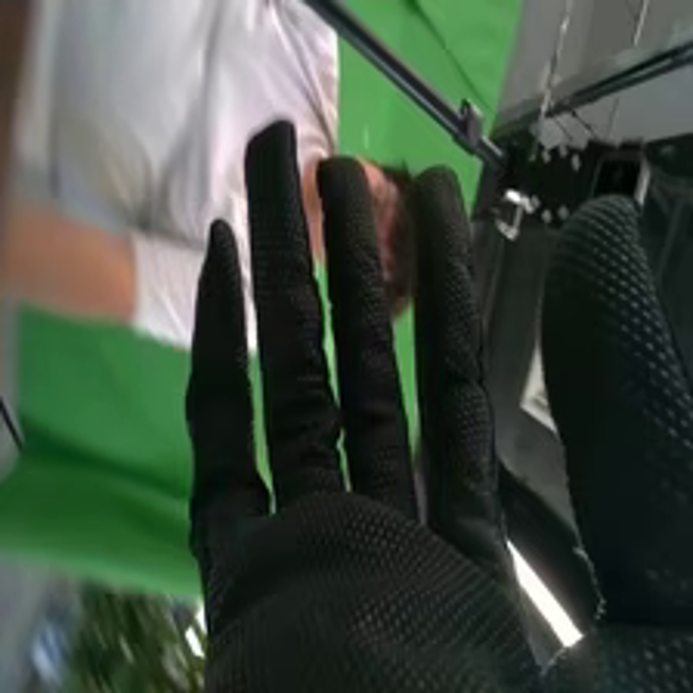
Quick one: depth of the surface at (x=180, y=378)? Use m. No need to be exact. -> Estimated at 1.23 meters.
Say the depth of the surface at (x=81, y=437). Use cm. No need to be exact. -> The depth is 117 centimeters.
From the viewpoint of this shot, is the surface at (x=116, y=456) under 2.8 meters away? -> yes
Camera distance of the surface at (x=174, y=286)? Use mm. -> Its depth is about 630 millimeters.
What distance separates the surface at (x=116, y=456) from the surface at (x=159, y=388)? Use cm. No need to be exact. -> Approximately 19 centimeters.
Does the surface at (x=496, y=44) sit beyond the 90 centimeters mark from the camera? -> yes
